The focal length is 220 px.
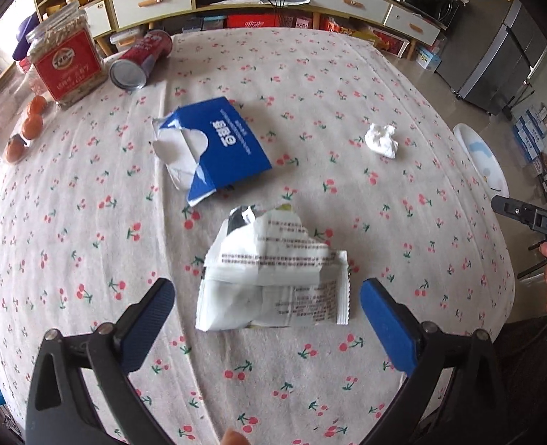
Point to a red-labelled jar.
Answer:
(68, 68)

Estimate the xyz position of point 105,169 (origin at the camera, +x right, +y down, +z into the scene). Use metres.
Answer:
(-0.151, -0.047, 0.154)

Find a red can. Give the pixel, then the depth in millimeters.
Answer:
(142, 59), 160 millimeters

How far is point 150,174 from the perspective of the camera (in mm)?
157

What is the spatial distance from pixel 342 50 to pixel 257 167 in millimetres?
303

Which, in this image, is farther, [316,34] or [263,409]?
[316,34]

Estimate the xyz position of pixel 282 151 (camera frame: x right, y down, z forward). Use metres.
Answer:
(0.008, -0.060, 0.184)

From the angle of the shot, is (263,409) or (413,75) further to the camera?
(413,75)

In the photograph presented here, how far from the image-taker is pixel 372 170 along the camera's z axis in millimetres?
189

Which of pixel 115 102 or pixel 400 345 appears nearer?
pixel 400 345

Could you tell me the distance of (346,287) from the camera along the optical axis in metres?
0.141

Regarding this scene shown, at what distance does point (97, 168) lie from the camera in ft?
0.504

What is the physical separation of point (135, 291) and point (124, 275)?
14mm

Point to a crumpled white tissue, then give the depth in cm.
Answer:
(381, 141), 18.6 cm

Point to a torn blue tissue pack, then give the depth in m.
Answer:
[225, 146], 0.156 m

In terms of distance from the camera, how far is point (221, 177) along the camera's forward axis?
5.80 inches

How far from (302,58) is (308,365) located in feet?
1.137

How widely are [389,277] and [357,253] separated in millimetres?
35

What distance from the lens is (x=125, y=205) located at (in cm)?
14.6

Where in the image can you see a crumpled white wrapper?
[272, 276]

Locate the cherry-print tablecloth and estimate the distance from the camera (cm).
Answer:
(95, 244), 13.2 cm

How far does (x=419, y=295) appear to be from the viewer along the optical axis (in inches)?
5.98

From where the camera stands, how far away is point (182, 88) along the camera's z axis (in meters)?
0.199
